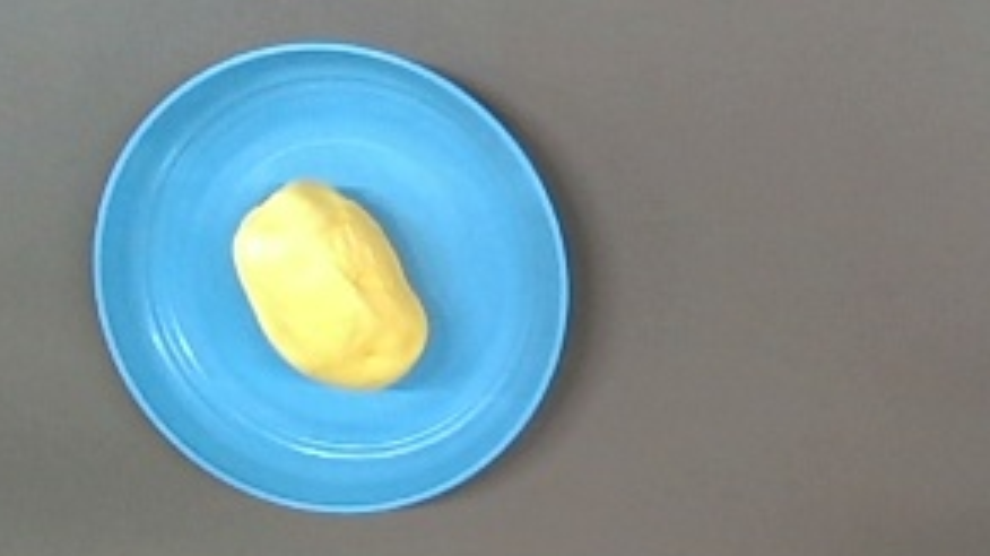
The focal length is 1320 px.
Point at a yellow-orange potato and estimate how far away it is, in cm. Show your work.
Position in the image: (330, 283)
Edges: (274, 195), (383, 387)
Span in the image = sqrt((383 - 274)^2 + (387 - 195)^2) = 221 px
True span: about 8.8 cm
Distance from the camera = focal length * true span / span in the image = 1320 * 8.8 / 221 = 52.6 cm
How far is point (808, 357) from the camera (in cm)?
56.8
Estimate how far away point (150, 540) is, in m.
0.596
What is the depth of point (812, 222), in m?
0.556
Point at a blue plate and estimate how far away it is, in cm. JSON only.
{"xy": [486, 235], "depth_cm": 55.3}
